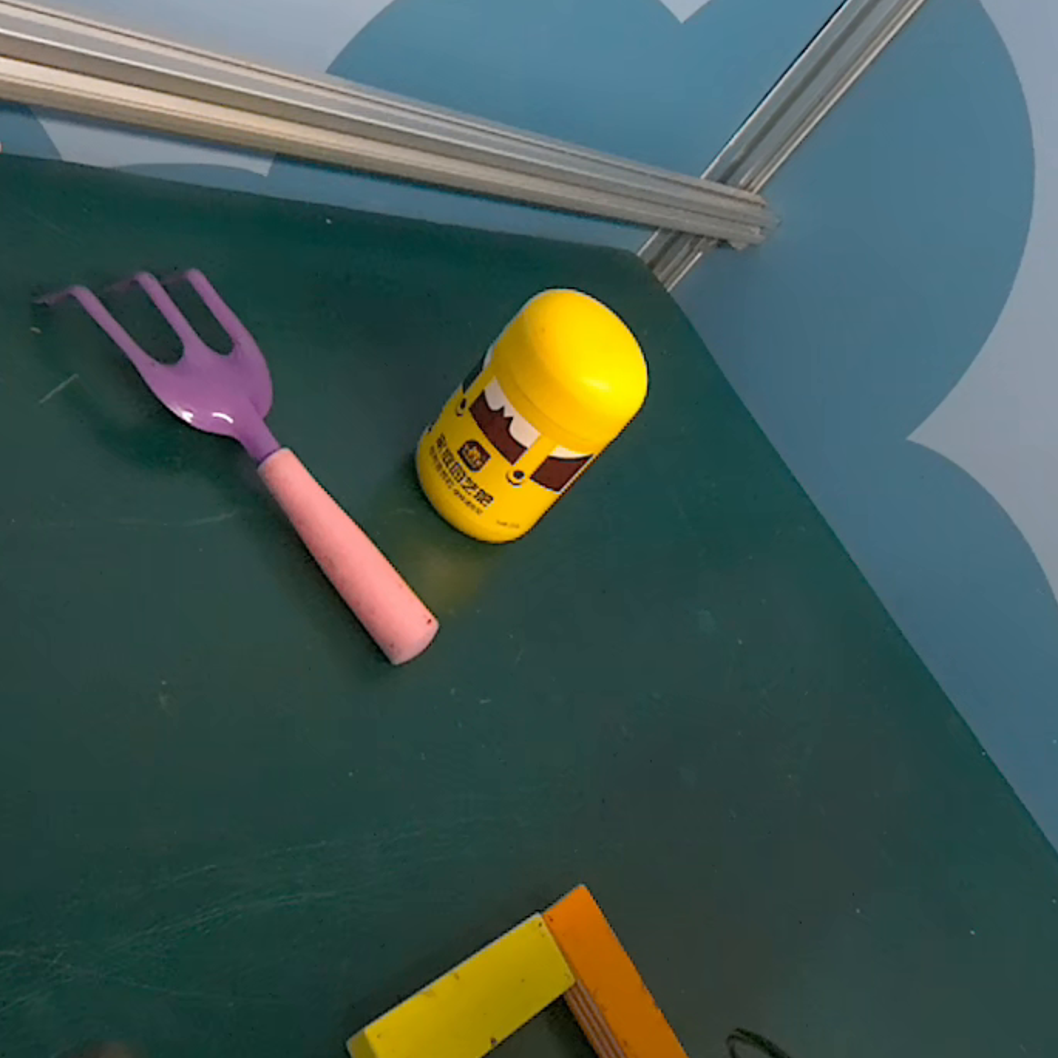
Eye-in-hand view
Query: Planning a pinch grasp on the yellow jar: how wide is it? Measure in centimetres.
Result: 6.4 cm
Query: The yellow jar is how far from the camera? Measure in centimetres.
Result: 46.0 cm
